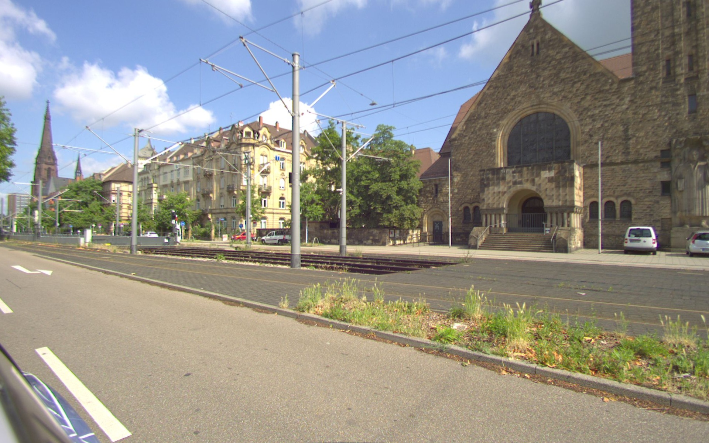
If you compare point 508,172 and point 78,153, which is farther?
point 508,172

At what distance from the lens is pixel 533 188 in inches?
1178

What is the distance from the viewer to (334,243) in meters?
40.4

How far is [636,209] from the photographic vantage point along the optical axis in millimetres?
28348

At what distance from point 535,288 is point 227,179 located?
64302 millimetres

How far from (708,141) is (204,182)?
230 feet

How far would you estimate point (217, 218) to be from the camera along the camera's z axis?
68.2 metres

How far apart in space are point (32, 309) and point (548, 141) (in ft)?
120

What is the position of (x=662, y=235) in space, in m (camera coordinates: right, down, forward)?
(23.20, 1.12, 27.25)

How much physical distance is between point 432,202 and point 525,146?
1040cm

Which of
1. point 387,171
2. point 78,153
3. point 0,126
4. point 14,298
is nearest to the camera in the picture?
point 14,298

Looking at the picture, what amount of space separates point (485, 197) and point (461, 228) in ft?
19.3

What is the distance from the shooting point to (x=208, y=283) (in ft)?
29.6

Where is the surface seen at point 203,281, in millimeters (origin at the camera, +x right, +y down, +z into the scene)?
(-3643, 1499, 9217)

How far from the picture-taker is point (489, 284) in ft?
28.8

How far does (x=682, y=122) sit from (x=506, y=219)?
13.6 metres

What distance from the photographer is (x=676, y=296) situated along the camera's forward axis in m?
7.12

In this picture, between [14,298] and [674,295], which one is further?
[14,298]

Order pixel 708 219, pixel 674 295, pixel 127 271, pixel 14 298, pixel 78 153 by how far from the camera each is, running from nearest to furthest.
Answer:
1. pixel 674 295
2. pixel 14 298
3. pixel 127 271
4. pixel 78 153
5. pixel 708 219

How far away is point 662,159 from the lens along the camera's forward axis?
89.9ft

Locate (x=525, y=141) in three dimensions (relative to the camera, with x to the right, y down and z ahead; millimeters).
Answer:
(16493, -7133, 34403)

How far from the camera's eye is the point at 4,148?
50637 millimetres

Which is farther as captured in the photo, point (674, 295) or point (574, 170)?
point (574, 170)
